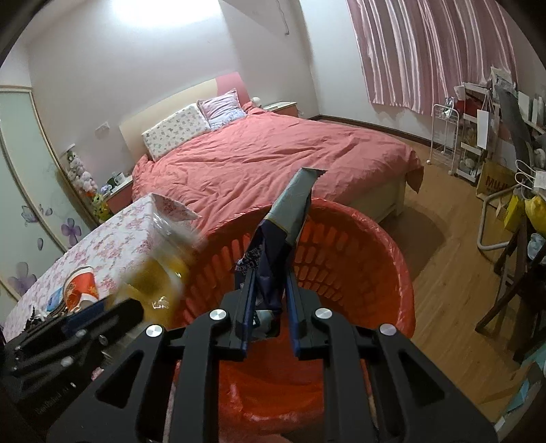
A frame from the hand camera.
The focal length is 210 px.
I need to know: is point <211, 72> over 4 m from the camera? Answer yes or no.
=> no
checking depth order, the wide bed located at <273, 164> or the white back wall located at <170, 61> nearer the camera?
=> the wide bed
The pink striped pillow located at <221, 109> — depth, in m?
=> about 1.996 m
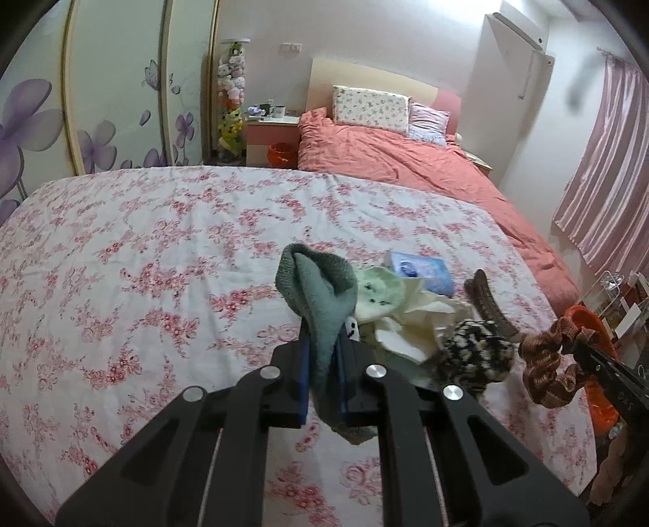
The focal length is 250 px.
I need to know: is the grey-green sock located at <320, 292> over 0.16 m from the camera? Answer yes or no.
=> no
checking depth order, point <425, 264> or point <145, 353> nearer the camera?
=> point <145, 353>
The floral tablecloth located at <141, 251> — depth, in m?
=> about 0.227 m
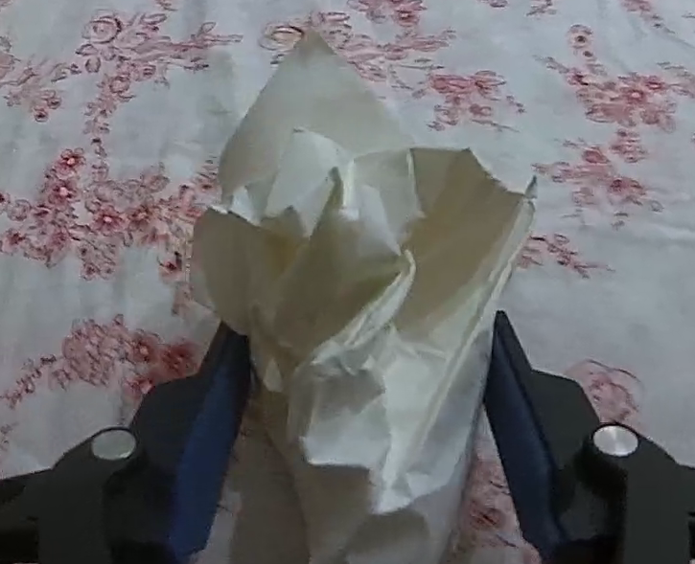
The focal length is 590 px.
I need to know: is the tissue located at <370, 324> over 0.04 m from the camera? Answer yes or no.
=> yes
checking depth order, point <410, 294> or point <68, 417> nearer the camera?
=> point <410, 294>
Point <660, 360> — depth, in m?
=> about 0.131 m
